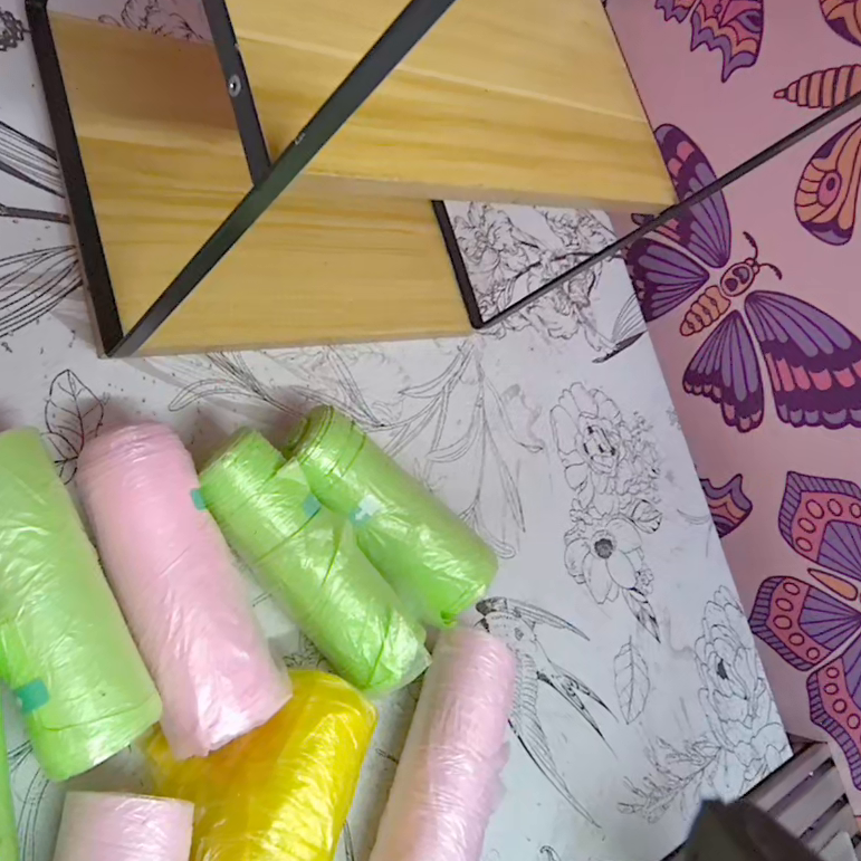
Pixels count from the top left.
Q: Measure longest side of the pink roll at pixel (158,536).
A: 139 millimetres
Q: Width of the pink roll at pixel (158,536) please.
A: 52 millimetres
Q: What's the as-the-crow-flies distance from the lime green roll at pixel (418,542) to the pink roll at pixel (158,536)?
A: 151 millimetres
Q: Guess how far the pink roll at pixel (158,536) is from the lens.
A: 339 millimetres
